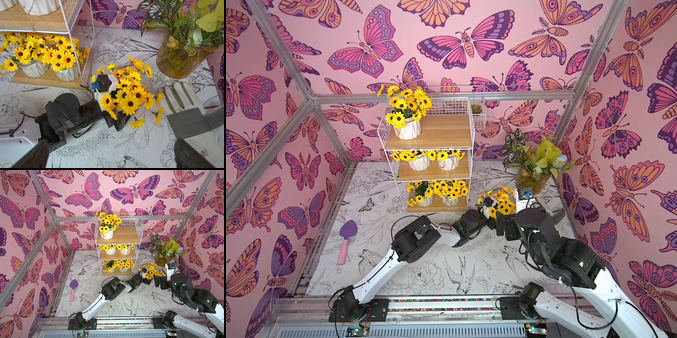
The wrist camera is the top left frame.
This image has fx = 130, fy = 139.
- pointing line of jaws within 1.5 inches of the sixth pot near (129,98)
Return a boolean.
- False
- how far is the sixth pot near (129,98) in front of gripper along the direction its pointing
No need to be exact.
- 0.17 metres
